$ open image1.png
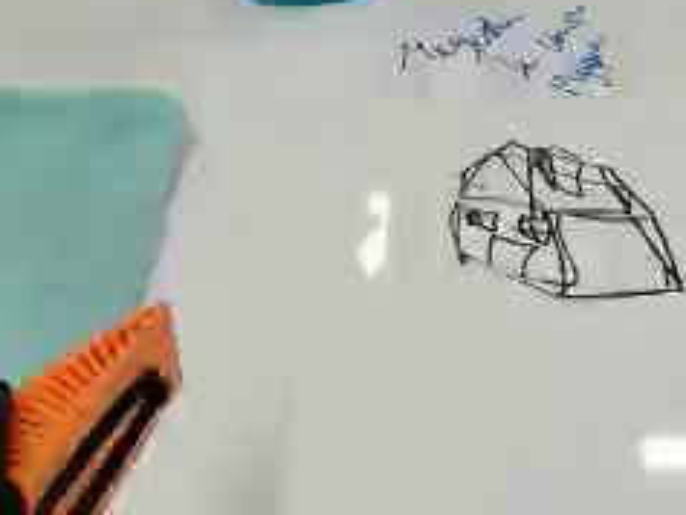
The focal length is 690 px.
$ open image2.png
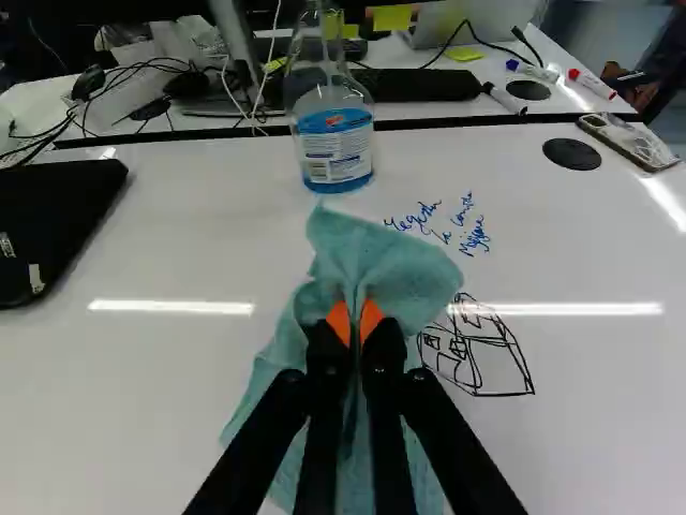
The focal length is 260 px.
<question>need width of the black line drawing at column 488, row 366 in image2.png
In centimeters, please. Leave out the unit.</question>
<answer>10.2</answer>
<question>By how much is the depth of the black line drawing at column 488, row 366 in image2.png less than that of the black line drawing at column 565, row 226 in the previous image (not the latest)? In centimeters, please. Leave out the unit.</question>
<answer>8.9</answer>
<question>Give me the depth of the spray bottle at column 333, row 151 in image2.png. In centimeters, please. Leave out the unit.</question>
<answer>33.7</answer>
